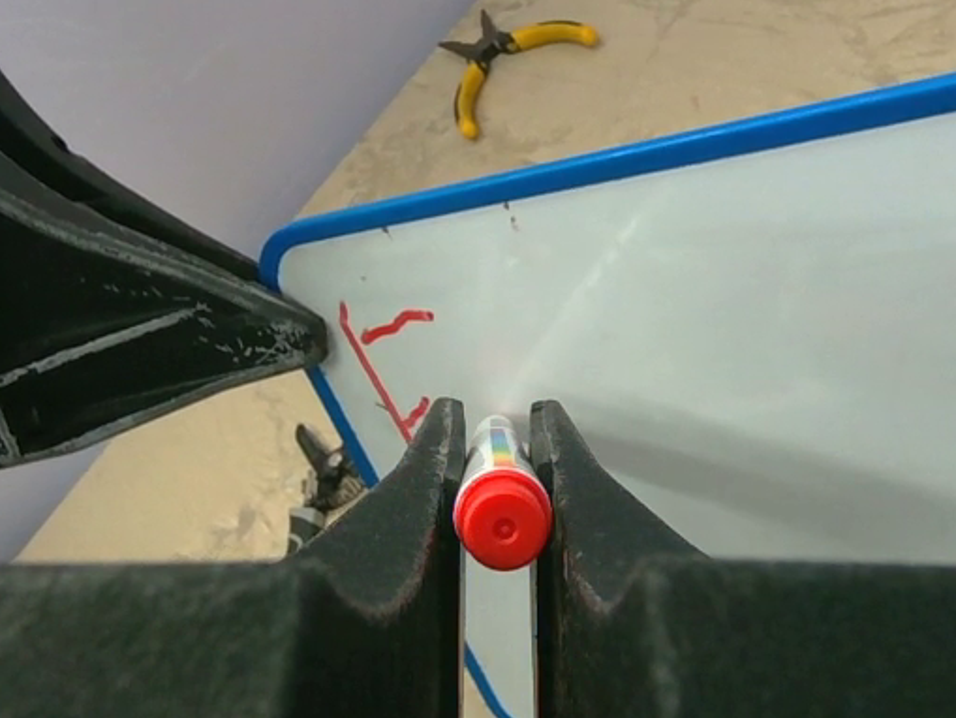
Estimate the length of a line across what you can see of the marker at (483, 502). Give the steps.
Actual size ≈ 1.1 cm
Edge pixels: (453, 518), (535, 476)
Apparent size = √((535 − 453)² + (518 − 476)²) = 92 px
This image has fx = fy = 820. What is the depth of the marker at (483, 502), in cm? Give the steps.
Distance = focal length × actual size / apparent size = 820 × 1.1 / 92 = 9.8 cm
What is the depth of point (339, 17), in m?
0.633
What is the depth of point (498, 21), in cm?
64.5
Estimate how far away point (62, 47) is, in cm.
51.7
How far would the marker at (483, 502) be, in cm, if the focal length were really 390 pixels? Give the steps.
Distance = focal length × actual size / apparent size = 390 × 1.1 / 92 = 4.7 cm
